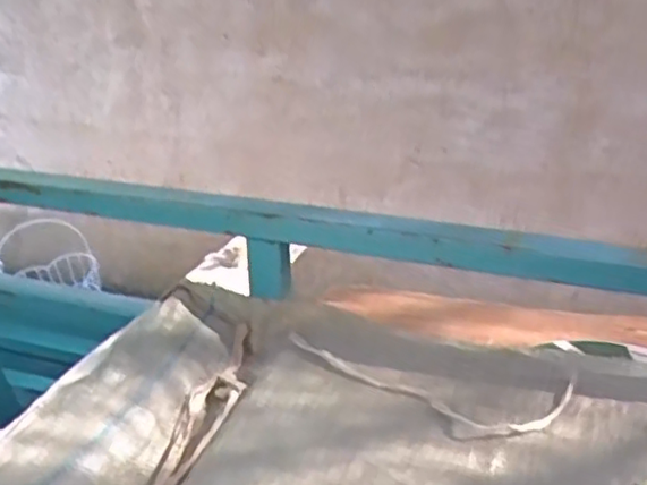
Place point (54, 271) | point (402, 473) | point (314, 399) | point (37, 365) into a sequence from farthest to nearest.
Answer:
point (54, 271) → point (37, 365) → point (314, 399) → point (402, 473)

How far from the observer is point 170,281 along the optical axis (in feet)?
8.10

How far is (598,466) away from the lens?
22.66 inches

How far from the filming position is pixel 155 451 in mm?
653

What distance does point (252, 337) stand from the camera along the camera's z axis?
0.79 meters

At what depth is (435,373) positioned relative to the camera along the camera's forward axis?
702 millimetres

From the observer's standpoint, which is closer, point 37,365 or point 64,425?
point 64,425

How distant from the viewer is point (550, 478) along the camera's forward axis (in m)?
0.56

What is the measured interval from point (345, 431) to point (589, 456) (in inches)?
7.99

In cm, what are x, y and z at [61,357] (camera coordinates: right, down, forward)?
(-34.3, 15.1, 99.0)

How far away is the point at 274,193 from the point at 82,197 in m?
1.43

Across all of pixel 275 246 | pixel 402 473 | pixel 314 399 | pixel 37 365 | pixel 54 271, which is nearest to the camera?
pixel 402 473

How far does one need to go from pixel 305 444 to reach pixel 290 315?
200 mm

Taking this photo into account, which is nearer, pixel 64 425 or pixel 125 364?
pixel 64 425

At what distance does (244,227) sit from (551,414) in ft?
1.12

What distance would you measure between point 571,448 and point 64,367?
0.68 meters

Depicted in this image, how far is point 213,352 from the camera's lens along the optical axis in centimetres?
77.0

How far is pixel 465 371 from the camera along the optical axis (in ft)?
2.29

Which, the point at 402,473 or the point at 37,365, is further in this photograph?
the point at 37,365

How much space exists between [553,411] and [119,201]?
0.48 metres

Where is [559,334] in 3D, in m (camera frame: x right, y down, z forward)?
(0.243, 0.095, 0.754)

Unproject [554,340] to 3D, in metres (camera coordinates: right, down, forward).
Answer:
(0.236, 0.100, 0.747)

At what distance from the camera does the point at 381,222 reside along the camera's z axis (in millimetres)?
704
